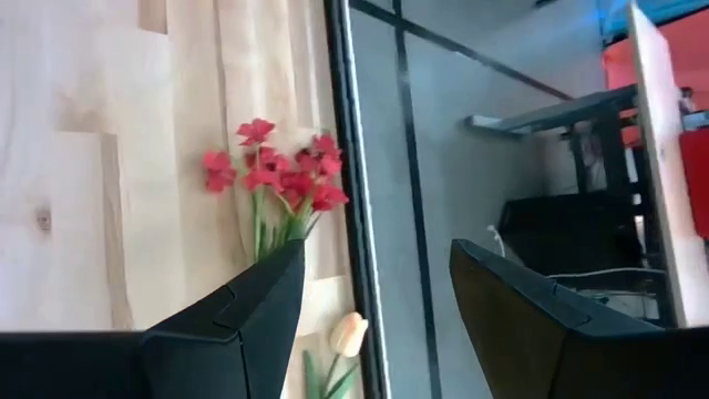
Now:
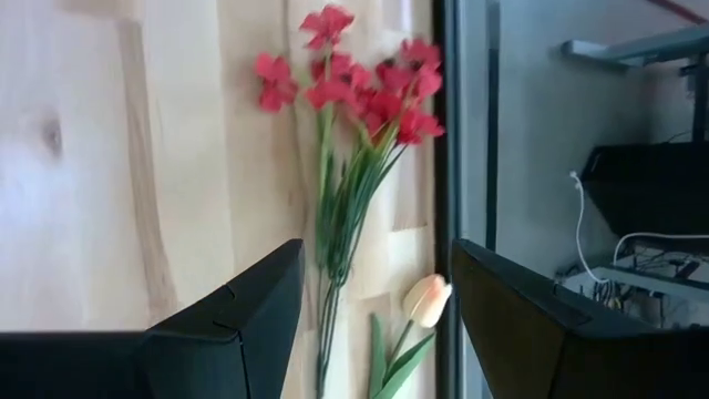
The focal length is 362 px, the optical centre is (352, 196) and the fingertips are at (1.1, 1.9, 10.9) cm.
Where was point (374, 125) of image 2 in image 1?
[294, 199]
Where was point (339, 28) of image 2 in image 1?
[265, 132]
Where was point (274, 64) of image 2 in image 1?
[217, 158]
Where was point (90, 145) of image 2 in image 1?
[73, 225]
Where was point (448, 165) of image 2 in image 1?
[356, 224]
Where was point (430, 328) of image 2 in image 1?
[353, 358]
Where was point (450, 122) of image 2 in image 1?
[355, 191]
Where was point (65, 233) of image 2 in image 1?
[51, 293]
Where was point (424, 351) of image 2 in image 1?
[352, 380]
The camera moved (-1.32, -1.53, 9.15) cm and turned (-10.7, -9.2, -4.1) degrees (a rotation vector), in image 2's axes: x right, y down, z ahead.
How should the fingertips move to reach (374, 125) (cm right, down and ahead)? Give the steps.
In image 1: (294, 199)
Lens distortion: small, but the shift is too small to rely on once the turn is undone
Depth: about 26.1 cm
Right of the camera = (x - centre x) * depth / focal length = (374 - 352) * 26.1 / 362 = 1.6 cm
Down from the camera = (y - centre y) * depth / focal length = (125 - 196) * 26.1 / 362 = -5.1 cm
Offset = (right, down, depth) - fingertips = (1.6, -5.1, 26.1) - (1.1, 1.9, 10.9) = (0.5, -7.0, 15.2) cm
Between the fingers? no
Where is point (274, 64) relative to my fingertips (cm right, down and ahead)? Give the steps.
In image 1: (217, 158)
Lens distortion: small
Without the rotation = (217, 158) rotated by (10.7, 9.2, 4.1) degrees = (282, 83)
Shift in y = 83 - 64 = 19 px
Pixels from centre = 83 - 196 = -113 px
Depth = (focal length * move down - pixels from centre * move ahead) / shift = (362 * (-1.53) - (-113) * 9.15) / 19 = (-553.86 - (-1033.95)) / 19 = 480.09 / 19 = 25.3 cm
Right of the camera = (x - centre x) * depth / focal length = (274 - 352) * 25.3 / 362 = -5.5 cm
Down from the camera = (y - centre y) * depth / focal length = (64 - 196) * 25.3 / 362 = -9.2 cm
Offset = (right, down, depth) - fingertips = (-5.5, -9.2, 25.3) - (1.1, 1.9, 10.9) = (-6.6, -11.1, 14.4) cm
Between the fingers? no
